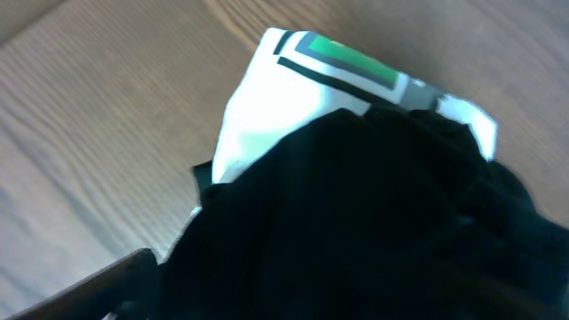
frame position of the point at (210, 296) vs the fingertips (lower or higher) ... lower
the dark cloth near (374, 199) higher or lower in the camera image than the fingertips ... higher
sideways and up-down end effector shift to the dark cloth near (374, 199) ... right by 3 cm and up by 1 cm
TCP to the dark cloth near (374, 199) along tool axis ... 2 cm
